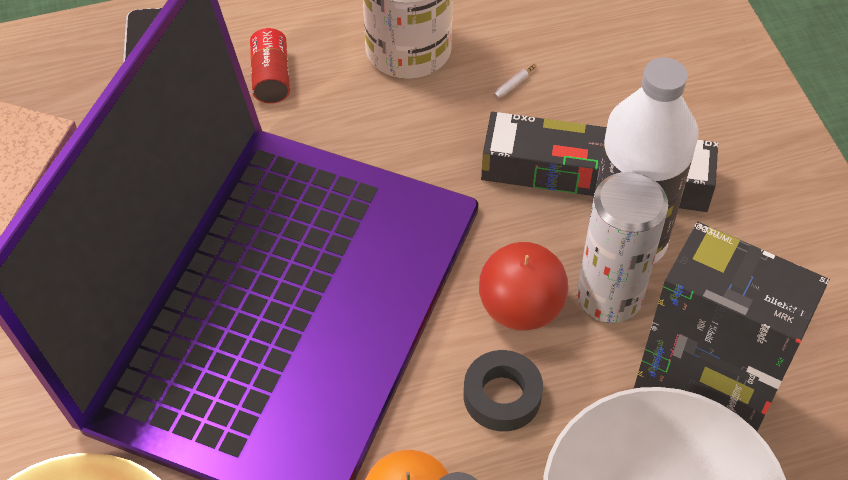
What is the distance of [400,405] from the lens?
38.21 inches

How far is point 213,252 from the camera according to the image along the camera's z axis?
1.03 meters

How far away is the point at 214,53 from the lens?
1003mm

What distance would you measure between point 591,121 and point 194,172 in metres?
0.35

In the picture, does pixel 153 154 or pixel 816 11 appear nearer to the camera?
pixel 153 154

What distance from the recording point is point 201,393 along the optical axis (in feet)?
3.16

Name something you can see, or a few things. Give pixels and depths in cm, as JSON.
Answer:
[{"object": "laptop", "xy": [220, 273], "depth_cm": 102.2}]

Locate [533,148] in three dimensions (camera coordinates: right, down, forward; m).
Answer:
(0.091, -0.076, 1.062)

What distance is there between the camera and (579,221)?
1067 millimetres

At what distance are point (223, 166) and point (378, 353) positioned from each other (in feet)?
0.69

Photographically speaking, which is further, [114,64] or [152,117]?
[114,64]

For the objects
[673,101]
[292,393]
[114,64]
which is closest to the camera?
[673,101]

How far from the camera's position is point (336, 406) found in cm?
95.7

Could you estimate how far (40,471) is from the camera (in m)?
0.92

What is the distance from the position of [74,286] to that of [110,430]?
119 mm

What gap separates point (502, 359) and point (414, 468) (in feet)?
0.43

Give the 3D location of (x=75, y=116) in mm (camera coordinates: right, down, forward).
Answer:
(-307, -109, 1131)

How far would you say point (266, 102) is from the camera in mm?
1137
